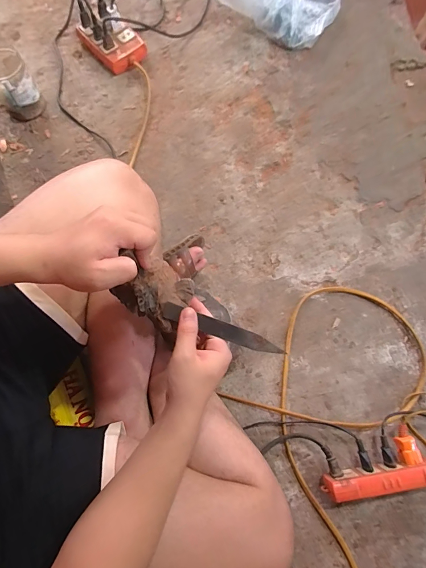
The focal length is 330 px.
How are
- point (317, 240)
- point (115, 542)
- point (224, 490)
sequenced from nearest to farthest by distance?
point (115, 542) < point (224, 490) < point (317, 240)

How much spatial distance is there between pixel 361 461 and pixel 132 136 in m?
0.843

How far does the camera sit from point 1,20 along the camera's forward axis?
3.109 ft

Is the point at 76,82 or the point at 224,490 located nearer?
the point at 224,490

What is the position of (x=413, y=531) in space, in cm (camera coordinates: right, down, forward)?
(34.0, 42.2, 50.9)

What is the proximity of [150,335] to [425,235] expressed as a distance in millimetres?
606

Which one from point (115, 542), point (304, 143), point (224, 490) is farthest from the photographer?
point (304, 143)

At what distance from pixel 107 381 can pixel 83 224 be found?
0.288 m

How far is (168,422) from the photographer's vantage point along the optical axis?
347 millimetres

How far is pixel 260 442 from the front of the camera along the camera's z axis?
1.920ft

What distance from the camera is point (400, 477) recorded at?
49.7 cm

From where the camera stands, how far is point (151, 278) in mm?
387

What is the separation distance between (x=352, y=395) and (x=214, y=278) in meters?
0.360

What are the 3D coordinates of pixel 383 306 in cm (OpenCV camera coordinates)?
(34.2, 5.0, 65.9)

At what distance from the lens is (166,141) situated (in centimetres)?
81.9

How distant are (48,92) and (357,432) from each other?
3.421 feet

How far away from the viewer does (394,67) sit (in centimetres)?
84.1

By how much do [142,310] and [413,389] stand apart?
1.765 ft

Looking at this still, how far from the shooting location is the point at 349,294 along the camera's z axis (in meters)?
0.677

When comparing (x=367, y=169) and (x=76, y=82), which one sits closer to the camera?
(x=367, y=169)

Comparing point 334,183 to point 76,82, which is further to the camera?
point 76,82

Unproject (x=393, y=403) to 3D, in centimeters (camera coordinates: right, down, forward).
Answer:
(33.8, 22.6, 59.2)

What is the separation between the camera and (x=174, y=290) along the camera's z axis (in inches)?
15.98
